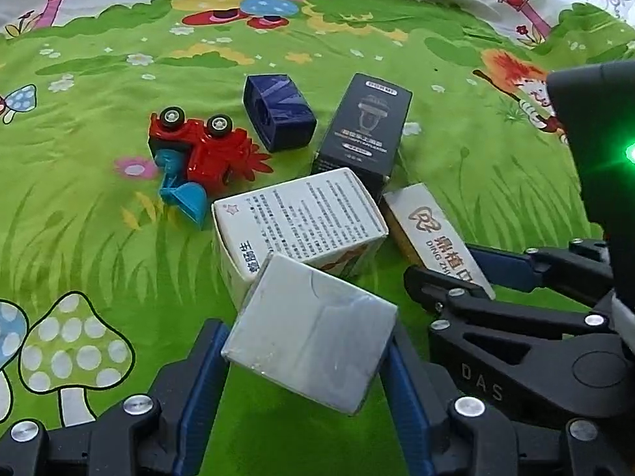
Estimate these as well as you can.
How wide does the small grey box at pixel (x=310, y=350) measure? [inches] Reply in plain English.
I'd put it at 1.6 inches.

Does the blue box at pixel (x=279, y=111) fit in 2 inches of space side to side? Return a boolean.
true

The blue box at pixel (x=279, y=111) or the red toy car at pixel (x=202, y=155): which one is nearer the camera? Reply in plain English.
The closer one is the red toy car.

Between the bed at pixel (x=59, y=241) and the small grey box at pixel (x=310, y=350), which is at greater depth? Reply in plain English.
The bed lies farther out.

